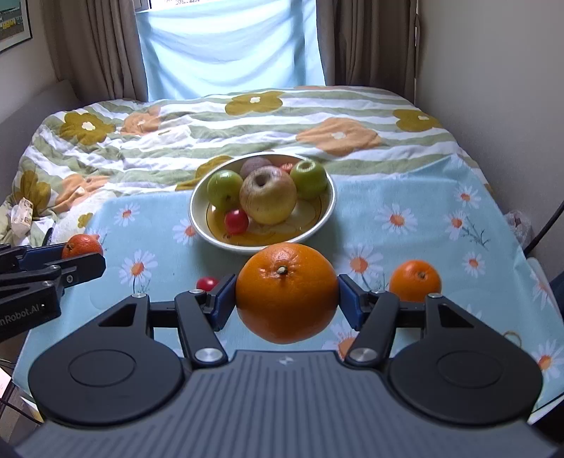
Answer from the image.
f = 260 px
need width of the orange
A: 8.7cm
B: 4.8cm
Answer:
B
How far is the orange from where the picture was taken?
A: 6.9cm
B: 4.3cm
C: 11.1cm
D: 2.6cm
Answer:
C
